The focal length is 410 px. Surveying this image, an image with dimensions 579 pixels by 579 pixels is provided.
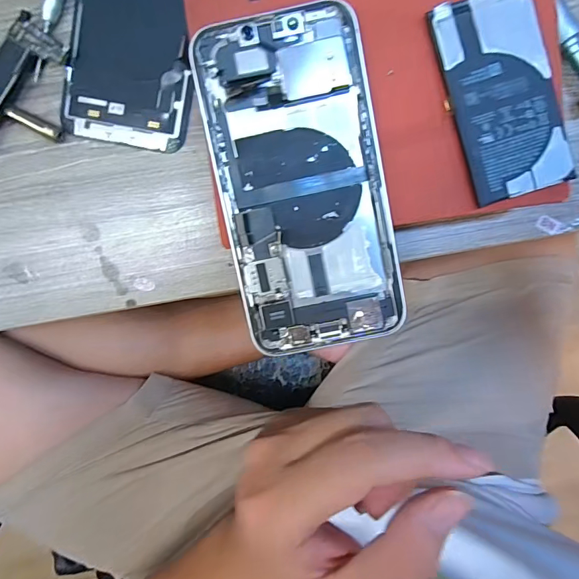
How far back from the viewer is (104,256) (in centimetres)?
23.0

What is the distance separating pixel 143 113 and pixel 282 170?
0.093m

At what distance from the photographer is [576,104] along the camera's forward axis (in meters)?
0.217

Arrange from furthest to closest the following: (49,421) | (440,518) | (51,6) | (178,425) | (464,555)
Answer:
(178,425) → (49,421) → (464,555) → (51,6) → (440,518)

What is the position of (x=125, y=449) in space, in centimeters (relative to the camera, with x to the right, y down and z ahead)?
(-15.1, 14.5, 39.0)

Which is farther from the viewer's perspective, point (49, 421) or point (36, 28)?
point (49, 421)

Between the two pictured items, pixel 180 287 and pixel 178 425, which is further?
pixel 178 425

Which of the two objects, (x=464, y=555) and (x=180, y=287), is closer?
(x=180, y=287)

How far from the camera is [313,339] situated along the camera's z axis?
19.4cm

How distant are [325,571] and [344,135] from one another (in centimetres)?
18.6

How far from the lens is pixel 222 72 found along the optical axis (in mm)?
171

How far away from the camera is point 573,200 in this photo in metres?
0.224

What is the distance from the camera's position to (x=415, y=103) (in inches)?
7.09

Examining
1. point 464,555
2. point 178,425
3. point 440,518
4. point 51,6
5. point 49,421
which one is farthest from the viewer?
point 178,425

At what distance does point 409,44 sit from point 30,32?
18.8cm

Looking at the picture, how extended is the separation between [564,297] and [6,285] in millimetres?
465

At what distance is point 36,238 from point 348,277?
176mm

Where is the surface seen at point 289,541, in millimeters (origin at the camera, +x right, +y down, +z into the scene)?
(0, 97, 168)

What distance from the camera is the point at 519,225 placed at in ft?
0.749

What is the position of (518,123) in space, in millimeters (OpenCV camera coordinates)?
(100, -73, 177)

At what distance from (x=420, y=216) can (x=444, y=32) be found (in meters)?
0.079

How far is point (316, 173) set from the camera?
18.4 cm

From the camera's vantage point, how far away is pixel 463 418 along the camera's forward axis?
17.17 inches
